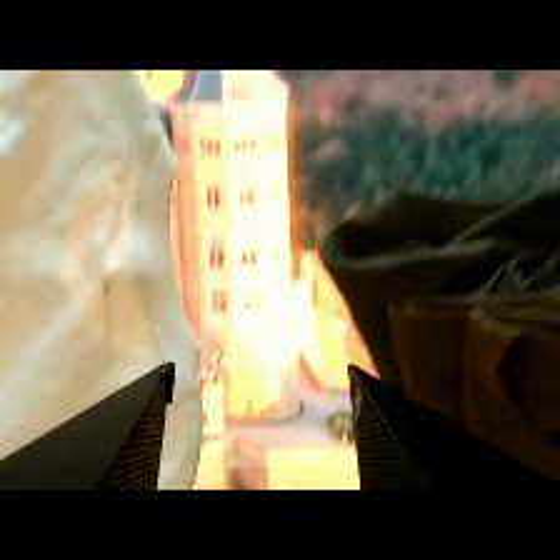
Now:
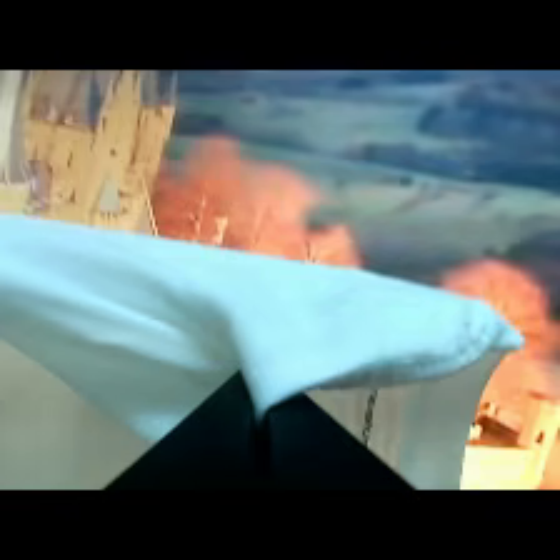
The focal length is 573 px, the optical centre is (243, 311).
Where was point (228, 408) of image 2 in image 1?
on the gripper
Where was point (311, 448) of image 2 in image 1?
on the gripper
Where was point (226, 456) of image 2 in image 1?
on the gripper
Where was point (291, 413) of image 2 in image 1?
on the gripper
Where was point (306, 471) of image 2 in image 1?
on the gripper
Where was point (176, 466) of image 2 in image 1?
on the gripper
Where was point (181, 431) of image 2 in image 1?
on the gripper
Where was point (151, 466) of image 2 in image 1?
on the gripper
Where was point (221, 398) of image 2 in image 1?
on the gripper
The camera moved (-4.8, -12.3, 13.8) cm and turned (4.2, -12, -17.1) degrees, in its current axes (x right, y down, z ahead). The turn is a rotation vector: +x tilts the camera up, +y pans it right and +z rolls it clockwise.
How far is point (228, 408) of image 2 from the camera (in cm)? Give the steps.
In image 1: it moves with the camera, so can't triangulate
Depth by eye ≈ 13.2 cm
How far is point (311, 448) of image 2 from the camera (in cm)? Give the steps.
In image 1: it moves with the camera, so can't triangulate
Depth by eye ≈ 11.3 cm
